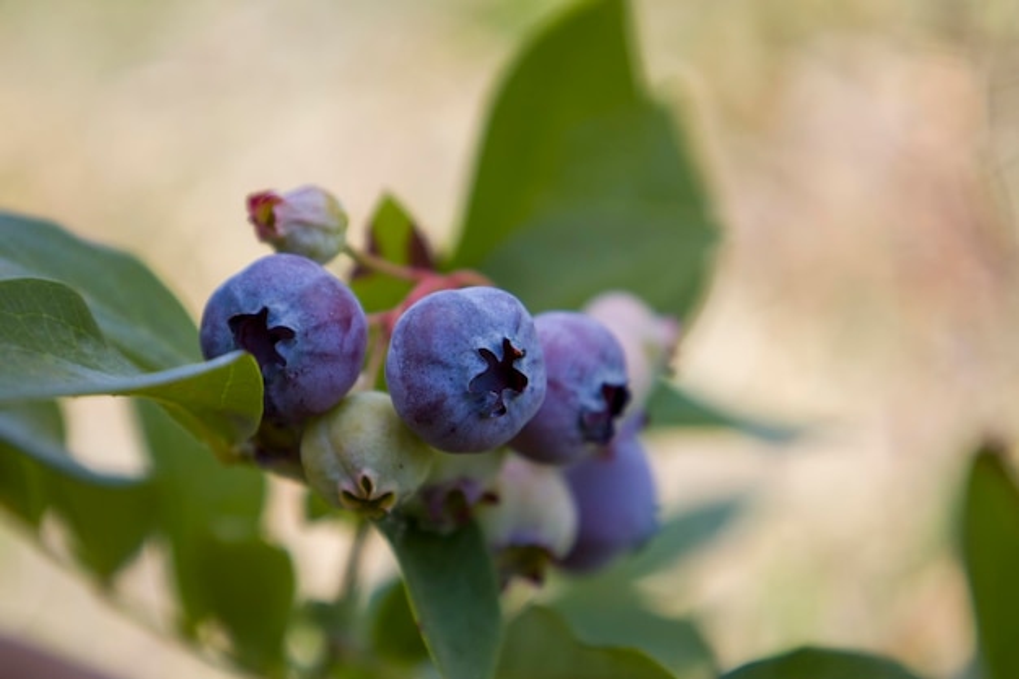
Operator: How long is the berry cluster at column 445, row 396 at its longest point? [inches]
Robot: 1.6 inches
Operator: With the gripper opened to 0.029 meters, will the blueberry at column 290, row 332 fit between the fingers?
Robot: yes
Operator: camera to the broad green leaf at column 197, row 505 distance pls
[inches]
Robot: 8.9 inches
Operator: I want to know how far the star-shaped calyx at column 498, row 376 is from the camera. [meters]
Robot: 0.162 meters
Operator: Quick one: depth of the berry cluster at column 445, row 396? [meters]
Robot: 0.160 meters
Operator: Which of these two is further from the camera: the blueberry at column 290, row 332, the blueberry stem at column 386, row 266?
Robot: the blueberry stem
